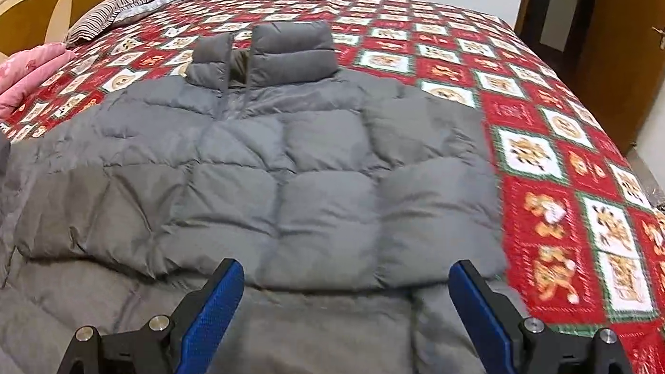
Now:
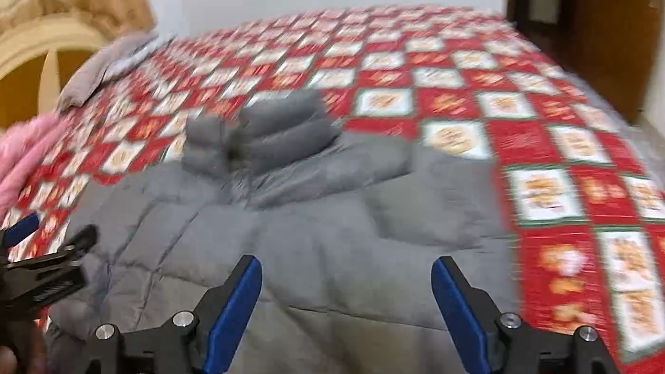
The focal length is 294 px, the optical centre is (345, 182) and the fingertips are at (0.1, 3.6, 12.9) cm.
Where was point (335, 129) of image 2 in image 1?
[337, 66]
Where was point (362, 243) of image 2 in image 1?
[349, 149]
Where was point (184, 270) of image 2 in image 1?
[164, 157]
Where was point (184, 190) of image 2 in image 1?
[181, 96]
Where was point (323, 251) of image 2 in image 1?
[308, 149]
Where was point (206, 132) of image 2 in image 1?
[214, 47]
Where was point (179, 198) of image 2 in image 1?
[174, 102]
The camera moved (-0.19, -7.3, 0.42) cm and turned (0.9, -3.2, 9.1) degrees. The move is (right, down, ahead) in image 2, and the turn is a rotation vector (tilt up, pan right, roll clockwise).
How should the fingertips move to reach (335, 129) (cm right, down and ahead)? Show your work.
Same point in image 1: (337, 66)
Lens distortion: too large to triangulate
Depth ≈ 33.1 cm
Right of the camera = (x − centre x) × depth ÷ focal length = (335 − 345) × 33.1 ÷ 294 = -1.1 cm
Down from the camera = (y − centre y) × depth ÷ focal length = (129 − 182) × 33.1 ÷ 294 = -6.0 cm
From the fingertips = (right, down, depth) − fingertips = (-1.1, -6.0, 33.1) − (0.1, 3.6, 12.9) = (-1.2, -9.6, 20.2) cm
Between the fingers? no
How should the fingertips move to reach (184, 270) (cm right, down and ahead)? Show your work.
Same point in image 1: (164, 157)
Lens distortion: too large to triangulate
Depth ≈ 22.3 cm
Right of the camera ≈ -14.2 cm
Down from the camera ≈ 7.8 cm
From the fingertips = (right, down, depth) − fingertips = (-14.2, 7.8, 22.3) − (0.1, 3.6, 12.9) = (-14.3, 4.2, 9.4) cm
Between the fingers? no
